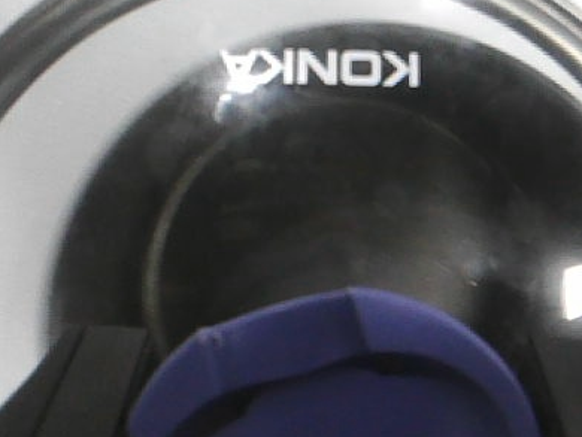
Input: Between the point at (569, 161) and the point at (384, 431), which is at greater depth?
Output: the point at (569, 161)
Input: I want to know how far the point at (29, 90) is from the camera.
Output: 253 mm
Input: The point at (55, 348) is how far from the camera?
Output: 105 mm
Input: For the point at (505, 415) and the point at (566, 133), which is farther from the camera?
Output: the point at (566, 133)
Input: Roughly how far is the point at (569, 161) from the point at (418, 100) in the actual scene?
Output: 51 mm
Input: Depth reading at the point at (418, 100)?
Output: 227 mm
